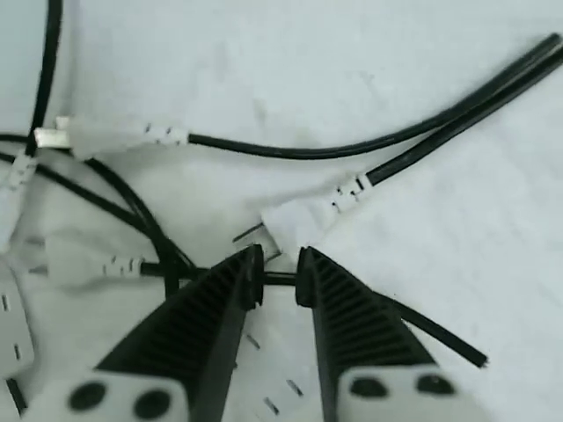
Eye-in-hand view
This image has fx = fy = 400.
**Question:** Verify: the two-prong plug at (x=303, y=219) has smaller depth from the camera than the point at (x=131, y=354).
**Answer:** nope

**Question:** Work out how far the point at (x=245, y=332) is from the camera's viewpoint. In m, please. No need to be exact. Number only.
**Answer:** 0.17

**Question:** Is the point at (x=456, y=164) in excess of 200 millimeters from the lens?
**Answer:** nope

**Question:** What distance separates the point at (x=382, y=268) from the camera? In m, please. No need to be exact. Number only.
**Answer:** 0.15

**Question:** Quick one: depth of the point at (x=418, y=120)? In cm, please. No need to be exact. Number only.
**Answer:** 13

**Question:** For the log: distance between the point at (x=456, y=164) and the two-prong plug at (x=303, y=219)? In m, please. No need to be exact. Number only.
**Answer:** 0.06

